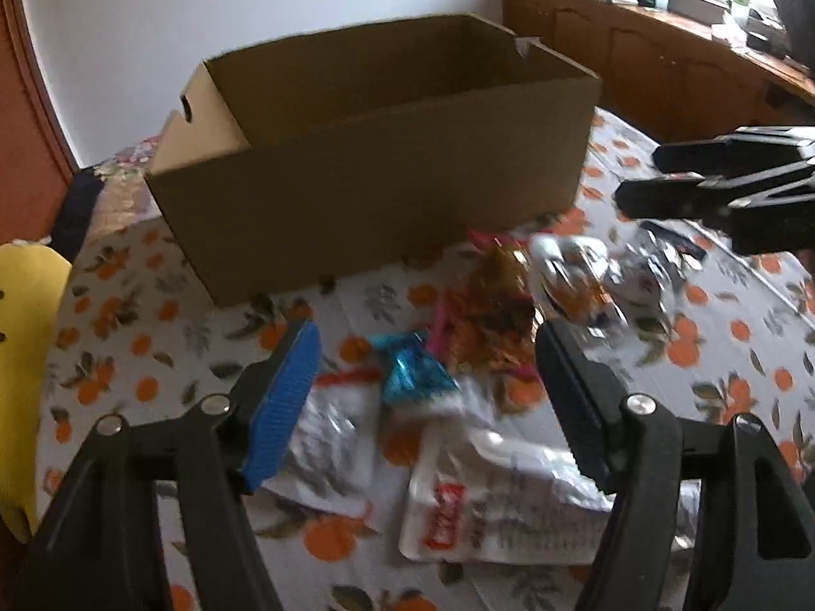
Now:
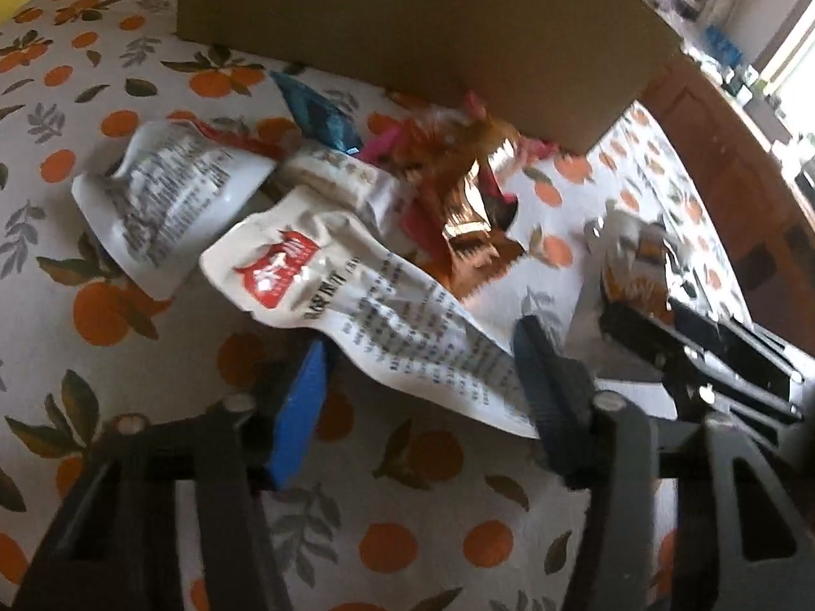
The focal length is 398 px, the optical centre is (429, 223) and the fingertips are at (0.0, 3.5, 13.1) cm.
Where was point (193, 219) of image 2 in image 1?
[352, 455]
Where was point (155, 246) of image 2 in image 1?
[336, 485]
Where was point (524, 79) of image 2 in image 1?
[501, 192]
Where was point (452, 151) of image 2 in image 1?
[491, 297]
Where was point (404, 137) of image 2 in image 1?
[450, 305]
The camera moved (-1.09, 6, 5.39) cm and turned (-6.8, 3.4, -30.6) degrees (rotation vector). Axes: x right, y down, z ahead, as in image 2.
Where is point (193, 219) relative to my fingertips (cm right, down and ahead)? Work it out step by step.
In image 1: (352, 455)
Lens distortion: too large to triangulate
Estimated depth ≈ 12.9 cm
Right of the camera ≈ -8.8 cm
Down from the camera ≈ -0.1 cm
From the fingertips = (right, down, depth) - fingertips = (-8.8, -0.1, 12.9) - (0.0, 3.5, 13.1) = (-8.8, -3.6, -0.2) cm
Is that point where the fingertips would close? no
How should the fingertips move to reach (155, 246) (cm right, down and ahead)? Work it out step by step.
In image 1: (336, 485)
Lens distortion: too large to triangulate
Estimated depth ≈ 12.0 cm
Right of the camera ≈ -10.1 cm
Down from the camera ≈ 0.9 cm
From the fingertips = (right, down, depth) - fingertips = (-10.1, 0.9, 12.0) - (0.0, 3.5, 13.1) = (-10.1, -2.6, -1.1) cm
Is that point where the fingertips would close? no
